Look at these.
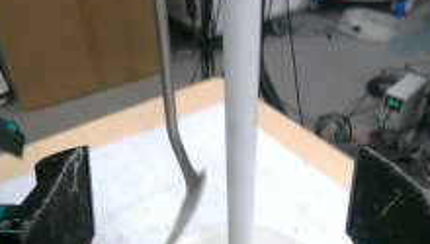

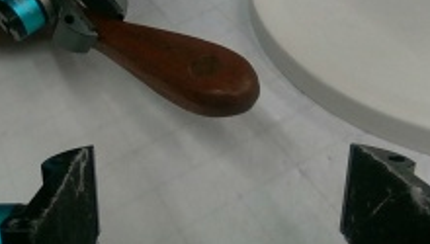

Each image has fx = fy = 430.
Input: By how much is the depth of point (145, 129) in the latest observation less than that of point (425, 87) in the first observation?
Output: 155 cm
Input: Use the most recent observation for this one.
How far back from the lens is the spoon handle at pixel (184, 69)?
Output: 13 cm
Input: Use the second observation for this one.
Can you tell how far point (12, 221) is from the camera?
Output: 7 cm
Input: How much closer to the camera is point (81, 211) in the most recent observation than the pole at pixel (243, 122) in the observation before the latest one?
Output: 16 cm
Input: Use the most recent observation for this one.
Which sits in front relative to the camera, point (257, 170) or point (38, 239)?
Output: point (38, 239)
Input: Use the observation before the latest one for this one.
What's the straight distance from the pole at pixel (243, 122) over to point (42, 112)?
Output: 184 cm
